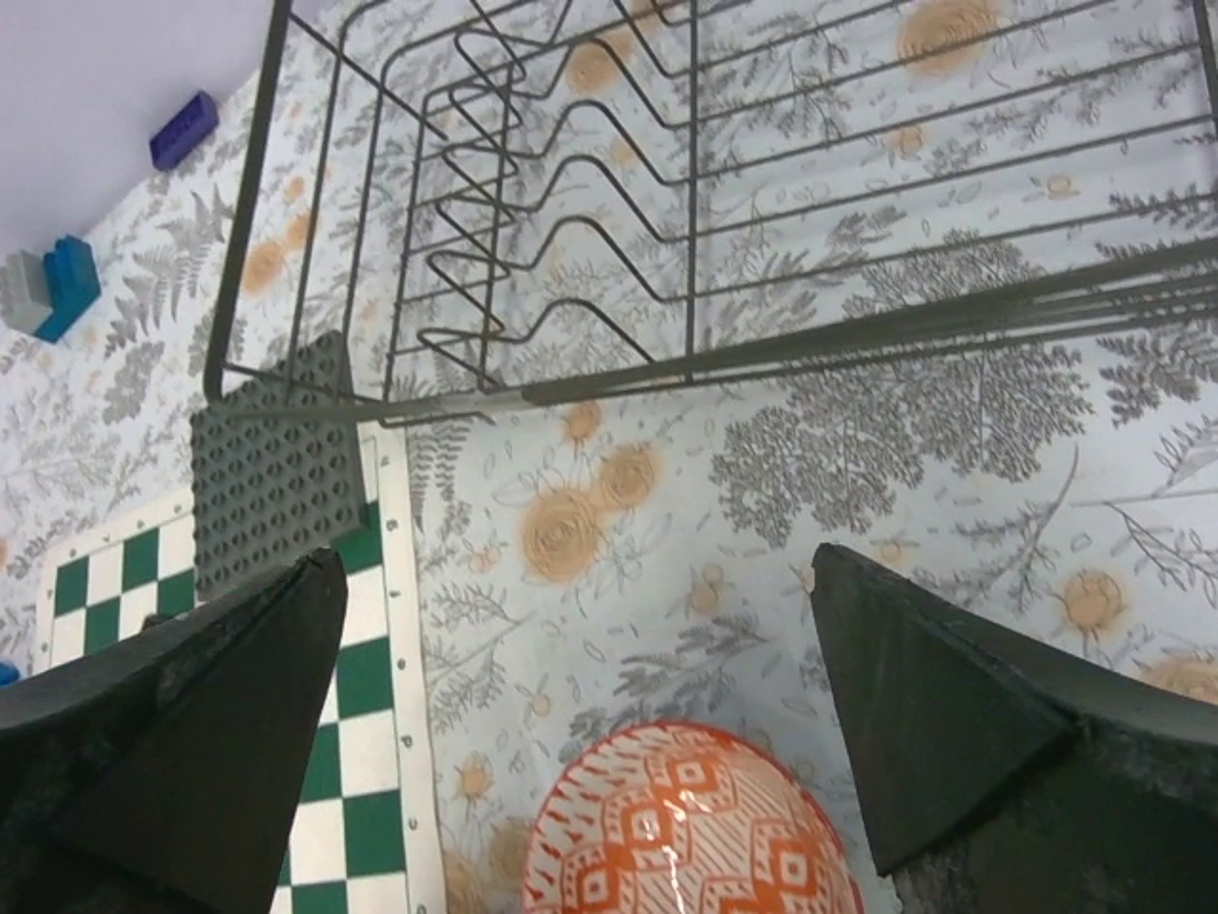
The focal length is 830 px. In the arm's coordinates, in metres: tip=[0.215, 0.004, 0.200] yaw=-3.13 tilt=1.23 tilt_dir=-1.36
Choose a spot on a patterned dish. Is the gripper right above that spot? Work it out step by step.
Patterned dish: at (682, 829)
Where the gripper would land: (831, 649)
Error right in the image ≈ -0.034 m
Error up in the image ≈ -0.059 m
Image right, in the arm's axes = (cos(yaw), sin(yaw)) = (cos(-3.13), sin(-3.13)) = (-1.000, -0.012)
Image up, in the arm's axes = (-sin(yaw), cos(yaw)) = (0.012, -1.000)
Move = error right × image right + error up × image up = -0.034 × (-1.000, -0.012) + (-0.059) × (0.012, -1.000) = (0.033, 0.059) m
New position = tip + move = (0.215, 0.004) + (0.033, 0.059) = (0.248, 0.063) m
Length of the move = √(0.033² + 0.059²) = 0.068 m
Lined up (within 0.02 m)? 0.068 ≥ 0.02, so no
